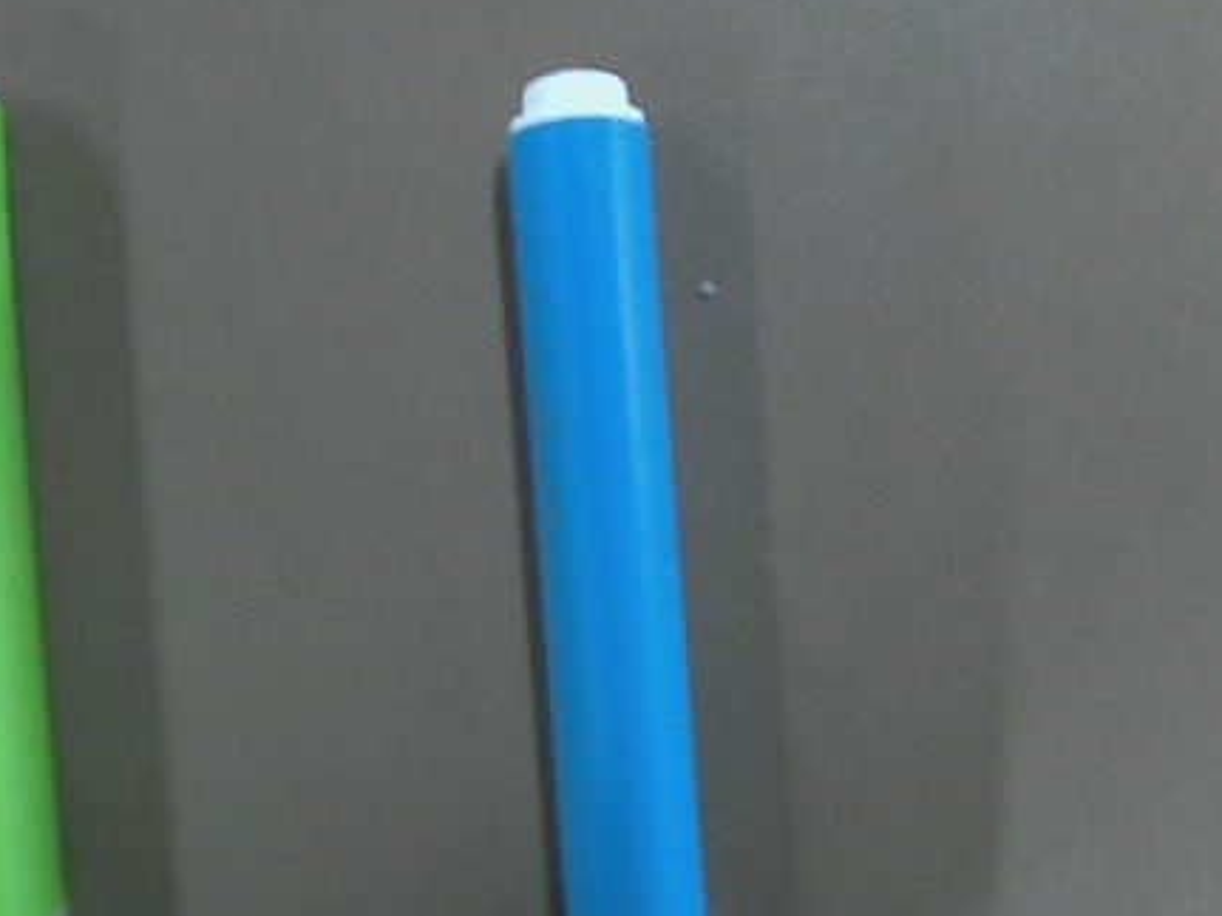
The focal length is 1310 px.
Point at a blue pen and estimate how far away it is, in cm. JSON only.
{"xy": [582, 185], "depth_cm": 13.9}
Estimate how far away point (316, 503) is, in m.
0.153
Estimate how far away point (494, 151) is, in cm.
15.4
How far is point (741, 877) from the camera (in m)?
0.151
